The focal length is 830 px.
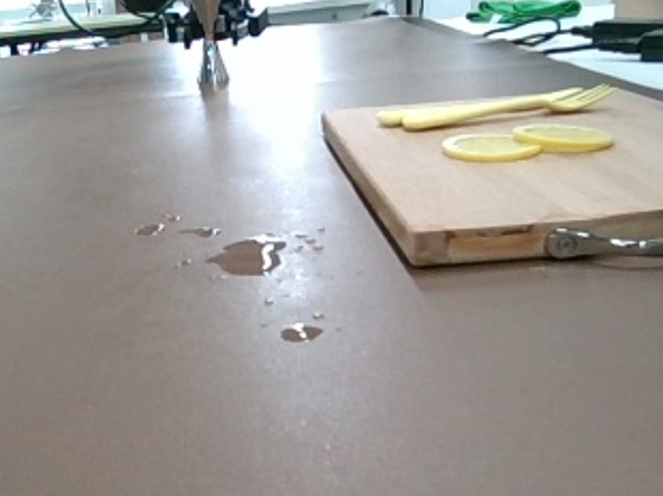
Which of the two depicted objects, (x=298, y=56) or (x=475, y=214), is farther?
(x=298, y=56)

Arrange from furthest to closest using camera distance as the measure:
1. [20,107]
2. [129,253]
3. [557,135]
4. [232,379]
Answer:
[20,107] → [557,135] → [129,253] → [232,379]

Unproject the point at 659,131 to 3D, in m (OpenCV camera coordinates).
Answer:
(0.200, -0.070, 0.546)

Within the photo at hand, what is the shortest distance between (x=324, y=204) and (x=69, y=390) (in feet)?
0.781

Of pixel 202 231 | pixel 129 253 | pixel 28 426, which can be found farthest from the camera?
pixel 202 231

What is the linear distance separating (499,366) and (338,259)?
0.421ft

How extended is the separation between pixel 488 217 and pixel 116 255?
18.6 cm

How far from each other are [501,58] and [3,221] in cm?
69.8

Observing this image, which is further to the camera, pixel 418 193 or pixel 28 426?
pixel 418 193

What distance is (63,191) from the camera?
0.556 m

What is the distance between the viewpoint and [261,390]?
0.908 feet

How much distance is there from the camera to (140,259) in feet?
1.359

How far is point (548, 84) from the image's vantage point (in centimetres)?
84.1

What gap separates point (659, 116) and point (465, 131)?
129 mm

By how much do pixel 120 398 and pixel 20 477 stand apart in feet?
0.168

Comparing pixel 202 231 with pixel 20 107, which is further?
pixel 20 107

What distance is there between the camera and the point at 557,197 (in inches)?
16.44

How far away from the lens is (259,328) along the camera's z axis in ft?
1.069

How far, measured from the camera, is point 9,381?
291 mm

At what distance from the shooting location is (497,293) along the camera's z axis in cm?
34.9

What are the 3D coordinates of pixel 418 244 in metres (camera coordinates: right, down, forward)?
(0.037, -0.001, 0.376)

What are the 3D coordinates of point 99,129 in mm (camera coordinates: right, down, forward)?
(-220, -112, 779)

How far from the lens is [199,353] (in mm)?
306
